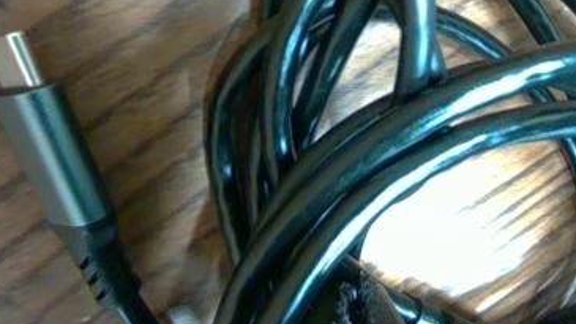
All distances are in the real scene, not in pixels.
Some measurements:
[INFO] point x=240, y=163–point x=27, y=307 distance: 4.1 cm
[INFO] estimated depth of point x=240, y=163: 8.7 cm
[INFO] farther target (point x=27, y=307, point x=515, y=237): point x=515, y=237
[INFO] depth to point x=338, y=147: 6.9 cm
[INFO] point x=531, y=149 distance to camera: 10.8 cm
[INFO] point x=332, y=101 depth value: 9.2 cm
